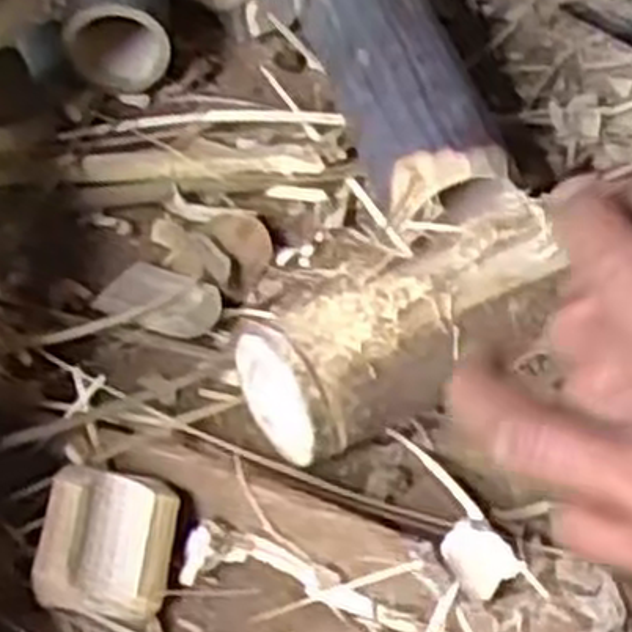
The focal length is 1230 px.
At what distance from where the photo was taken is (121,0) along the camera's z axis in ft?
2.14

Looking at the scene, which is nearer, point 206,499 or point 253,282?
point 206,499

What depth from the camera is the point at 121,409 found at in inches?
20.43

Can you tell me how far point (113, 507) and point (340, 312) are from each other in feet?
0.38

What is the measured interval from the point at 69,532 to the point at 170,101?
0.955 feet

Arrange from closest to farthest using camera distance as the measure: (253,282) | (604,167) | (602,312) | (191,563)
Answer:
(602,312), (191,563), (253,282), (604,167)

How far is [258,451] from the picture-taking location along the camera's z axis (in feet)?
1.71

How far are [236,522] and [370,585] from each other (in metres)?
0.06

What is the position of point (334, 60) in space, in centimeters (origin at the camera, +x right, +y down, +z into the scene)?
(0.9, -13.1, 62.8)

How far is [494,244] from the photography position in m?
0.52

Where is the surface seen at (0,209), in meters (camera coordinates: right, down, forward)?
(-0.152, -0.051, 0.600)

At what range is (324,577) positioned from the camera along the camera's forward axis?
48.0cm

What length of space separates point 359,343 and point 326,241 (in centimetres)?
13.9

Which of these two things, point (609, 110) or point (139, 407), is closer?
point (139, 407)

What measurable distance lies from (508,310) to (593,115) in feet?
0.68

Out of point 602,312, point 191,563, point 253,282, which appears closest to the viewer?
point 602,312

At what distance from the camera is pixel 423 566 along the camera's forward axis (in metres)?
0.46

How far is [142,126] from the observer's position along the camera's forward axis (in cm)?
64.7

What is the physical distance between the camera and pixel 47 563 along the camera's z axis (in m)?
0.46

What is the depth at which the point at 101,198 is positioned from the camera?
24.09 inches

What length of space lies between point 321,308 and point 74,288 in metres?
0.14

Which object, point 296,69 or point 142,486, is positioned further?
point 296,69

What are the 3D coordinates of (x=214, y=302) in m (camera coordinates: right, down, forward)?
(-0.046, -0.006, 0.561)
